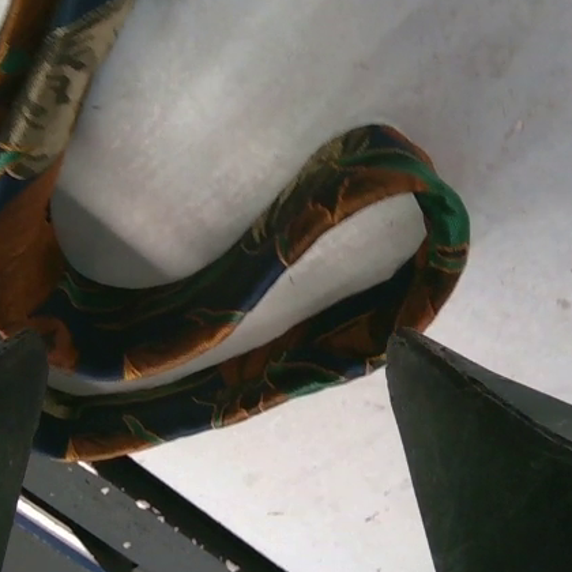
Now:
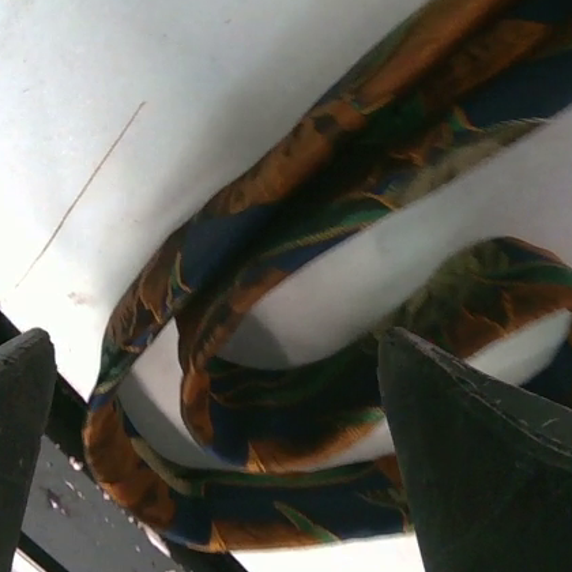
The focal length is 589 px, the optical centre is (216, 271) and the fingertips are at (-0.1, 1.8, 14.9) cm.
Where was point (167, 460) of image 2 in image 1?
[55, 390]
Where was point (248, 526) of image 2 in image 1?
[96, 437]
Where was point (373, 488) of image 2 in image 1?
[207, 391]
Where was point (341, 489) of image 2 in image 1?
[180, 396]
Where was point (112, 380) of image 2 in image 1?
out of view
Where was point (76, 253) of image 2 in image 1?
out of view
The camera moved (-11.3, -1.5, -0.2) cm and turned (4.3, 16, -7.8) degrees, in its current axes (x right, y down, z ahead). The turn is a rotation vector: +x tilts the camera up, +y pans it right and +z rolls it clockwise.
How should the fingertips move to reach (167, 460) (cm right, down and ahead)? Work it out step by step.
In image 1: (55, 390)
Lens distortion: small
Corrected for the turn = (55, 390) rotated by (-4.3, -16, 7.8) degrees = (-168, 417)
Parallax in x = -168 - 167 = -335 px
Pixels from centre = -168 - 216 = -384 px
Depth = (focal length · move right - pixels from centre · move ahead) / parallax = (589 · (-11.3) - (-384) · (-0.2)) / (-335) = (-6655.7 - 76.8) / (-335) = -6732.5 / (-335) = 20.1 cm
Right of the camera = (x - centre x) · depth / focal length = (167 - 216) · 20.1 / 589 = -1.7 cm
Down from the camera = (y - centre y) · depth / focal length = (460 - 271) · 20.1 / 589 = 6.4 cm
Offset = (right, down, depth) - fingertips = (-1.7, 6.4, 20.1) - (-0.1, 1.8, 14.9) = (-1.6, 4.6, 5.2) cm
Between the fingers? no
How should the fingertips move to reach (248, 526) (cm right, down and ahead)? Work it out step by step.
In image 1: (96, 437)
Lens distortion: small
Corrected for the turn = (96, 437) rotated by (-4.3, -16, 7.8) degrees = (-125, 475)
Parallax in x = -125 - 248 = -373 px
Pixels from centre = -125 - 216 = -341 px
Depth = (focal length · move right - pixels from centre · move ahead) / parallax = (589 · (-11.3) - (-341) · (-0.2)) / (-373) = (-6655.7 - 68.2) / (-373) = -6723.9 / (-373) = 18.0 cm
Right of the camera = (x - centre x) · depth / focal length = (248 - 216) · 18.0 / 589 = 1.0 cm
Down from the camera = (y - centre y) · depth / focal length = (526 - 271) · 18.0 / 589 = 7.8 cm
Offset = (right, down, depth) - fingertips = (1.0, 7.8, 18.0) - (-0.1, 1.8, 14.9) = (1.1, 6.0, 3.1) cm
Between the fingers? no
